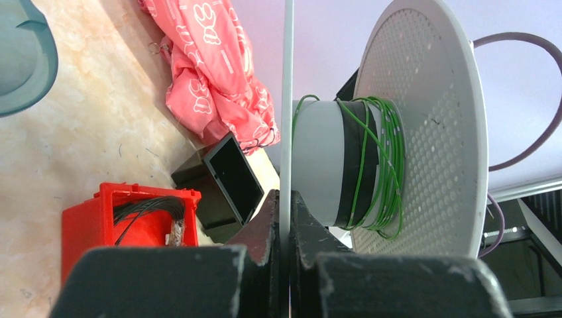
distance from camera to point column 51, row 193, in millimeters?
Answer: 292 mm
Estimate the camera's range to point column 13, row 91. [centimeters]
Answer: 21.6 cm
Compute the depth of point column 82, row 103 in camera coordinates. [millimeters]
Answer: 354 mm
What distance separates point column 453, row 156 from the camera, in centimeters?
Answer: 10.9 cm
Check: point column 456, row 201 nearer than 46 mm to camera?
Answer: no
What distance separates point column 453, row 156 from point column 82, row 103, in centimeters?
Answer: 40.8 cm
